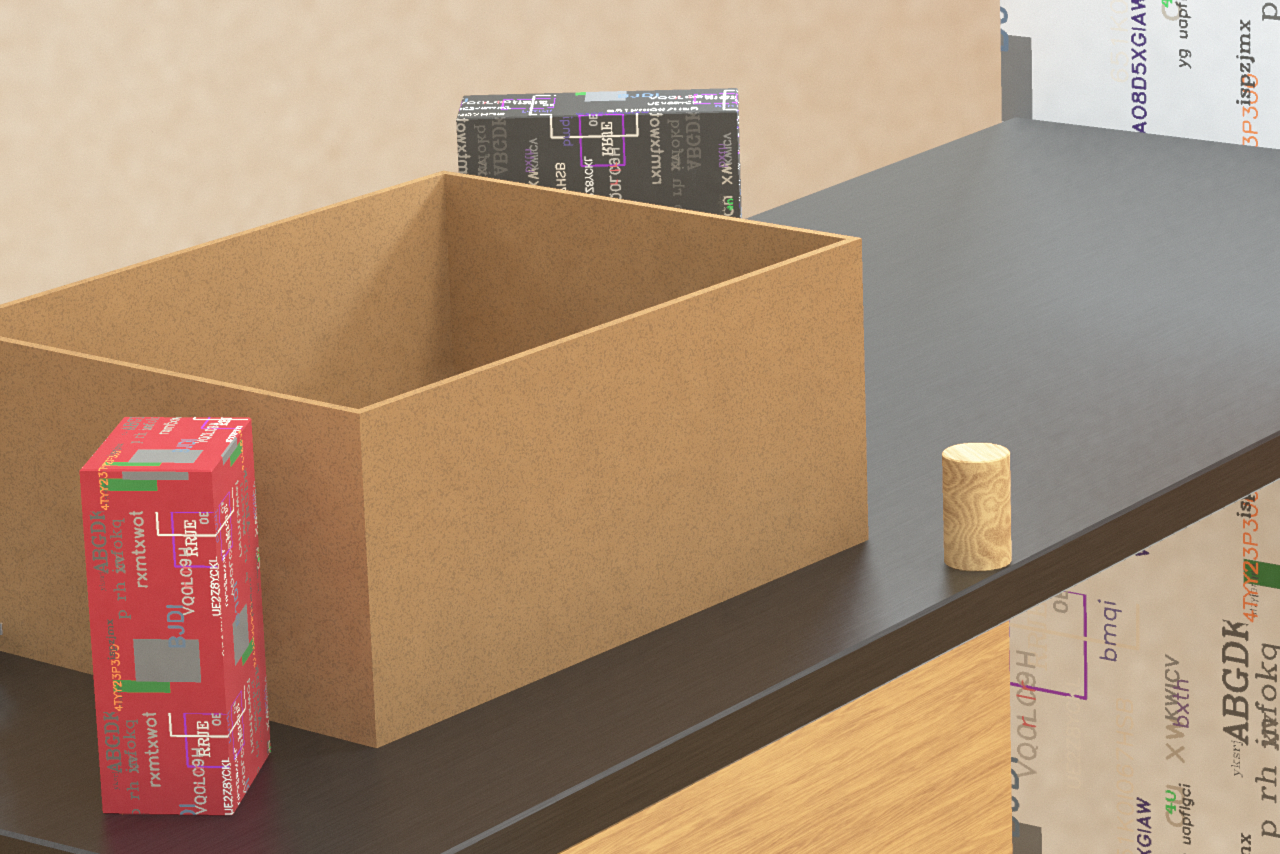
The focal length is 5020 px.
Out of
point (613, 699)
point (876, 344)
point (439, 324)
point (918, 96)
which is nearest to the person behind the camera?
point (613, 699)

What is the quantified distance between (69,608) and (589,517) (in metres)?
0.271

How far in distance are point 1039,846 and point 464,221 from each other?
46.05 inches

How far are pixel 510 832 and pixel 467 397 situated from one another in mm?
235

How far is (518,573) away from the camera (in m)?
2.516

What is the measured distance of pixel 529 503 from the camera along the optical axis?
8.249ft

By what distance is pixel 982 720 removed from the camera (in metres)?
5.046

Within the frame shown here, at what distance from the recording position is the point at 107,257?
251.04 inches

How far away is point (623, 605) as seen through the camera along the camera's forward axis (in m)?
2.586

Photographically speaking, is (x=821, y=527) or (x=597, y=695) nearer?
(x=597, y=695)

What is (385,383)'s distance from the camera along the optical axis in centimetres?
286.4

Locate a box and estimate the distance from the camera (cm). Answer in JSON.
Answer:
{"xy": [176, 615], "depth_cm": 234.2}

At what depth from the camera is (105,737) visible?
236.5 centimetres

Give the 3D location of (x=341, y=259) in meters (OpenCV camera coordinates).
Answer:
(-0.167, -0.094, 2.819)

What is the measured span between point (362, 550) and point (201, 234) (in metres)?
4.055

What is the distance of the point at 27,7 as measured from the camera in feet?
20.460

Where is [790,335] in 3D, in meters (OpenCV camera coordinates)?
(0.080, -0.048, 2.662)

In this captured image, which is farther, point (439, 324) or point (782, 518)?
point (439, 324)
